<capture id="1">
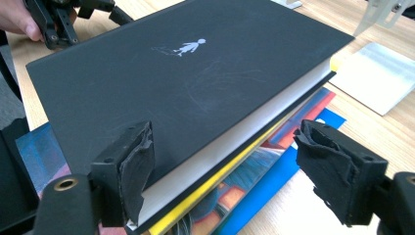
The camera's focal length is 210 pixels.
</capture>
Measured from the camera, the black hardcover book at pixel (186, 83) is 155 millimetres away.
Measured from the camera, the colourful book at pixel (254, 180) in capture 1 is 153 millimetres away.
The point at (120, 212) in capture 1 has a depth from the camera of 65 millimetres.
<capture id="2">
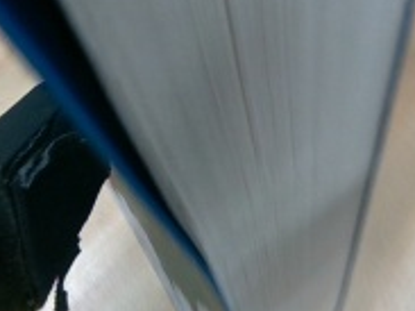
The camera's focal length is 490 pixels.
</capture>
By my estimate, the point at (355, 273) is 166 millimetres from the camera.
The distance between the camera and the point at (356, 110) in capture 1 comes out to 255 millimetres.
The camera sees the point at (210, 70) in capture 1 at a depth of 162 millimetres.
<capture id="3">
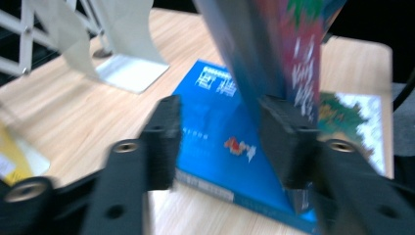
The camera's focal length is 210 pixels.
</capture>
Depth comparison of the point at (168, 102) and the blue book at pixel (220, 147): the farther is the blue book at pixel (220, 147).
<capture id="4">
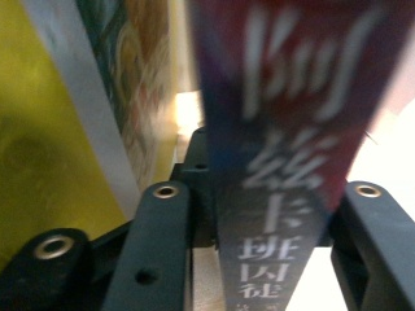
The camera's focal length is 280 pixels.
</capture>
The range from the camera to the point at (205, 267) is 141 millimetres.
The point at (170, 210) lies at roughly 69 millimetres from the camera.
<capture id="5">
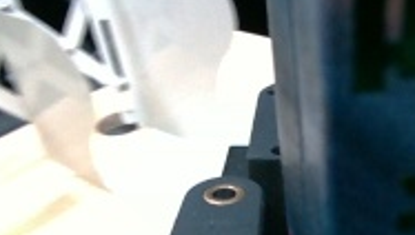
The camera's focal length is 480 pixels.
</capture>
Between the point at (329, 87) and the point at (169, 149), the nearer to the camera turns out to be the point at (329, 87).
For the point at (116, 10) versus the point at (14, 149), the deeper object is the point at (14, 149).
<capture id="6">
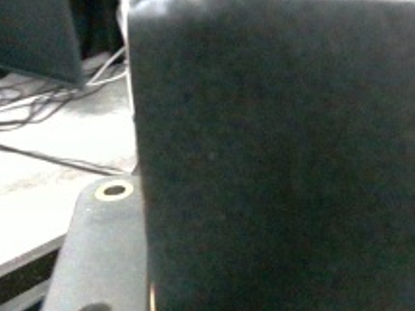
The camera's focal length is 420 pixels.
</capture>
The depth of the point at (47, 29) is 1538 millimetres.
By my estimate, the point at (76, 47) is 1551 millimetres from the camera.
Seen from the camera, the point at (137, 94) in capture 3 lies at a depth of 347 millimetres.
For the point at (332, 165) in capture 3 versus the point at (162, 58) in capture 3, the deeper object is the point at (162, 58) in capture 3.
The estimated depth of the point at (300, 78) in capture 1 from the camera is 158 millimetres.
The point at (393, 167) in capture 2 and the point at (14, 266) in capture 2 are 154 millimetres apart.
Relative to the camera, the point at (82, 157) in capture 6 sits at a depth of 1501 millimetres.
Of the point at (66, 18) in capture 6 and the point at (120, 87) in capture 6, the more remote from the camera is the point at (120, 87) in capture 6.
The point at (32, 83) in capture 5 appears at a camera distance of 380 millimetres.
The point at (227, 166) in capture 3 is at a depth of 210 millimetres.
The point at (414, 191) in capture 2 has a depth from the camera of 182 millimetres.
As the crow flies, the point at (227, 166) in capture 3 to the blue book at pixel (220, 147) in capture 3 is 24 millimetres.
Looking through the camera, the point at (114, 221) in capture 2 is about 187 millimetres away.
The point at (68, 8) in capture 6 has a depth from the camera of 1458 millimetres.
